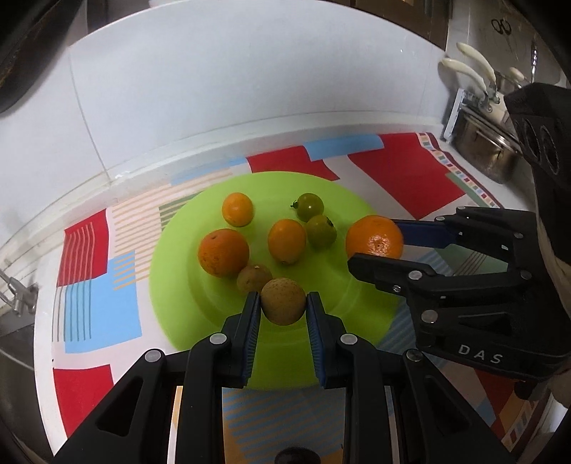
Input: Quick one: is the yellow-green fruit at column 282, row 295 under 10 millimetres wide? Answer in JSON.
Output: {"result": false}
Input: How far is the smaller orange fruit at column 236, row 207 to the big orange at column 373, row 234 in mm? Answer in JSON.
Output: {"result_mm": 125}
Input: Which is further off, the big orange at column 373, row 234 or the green plate? Answer in JSON.
Output: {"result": "green plate"}
Input: What's the depth of the yellow-green fruit at column 282, row 295 in this frame in mm? Answer in JSON.
Output: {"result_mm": 111}
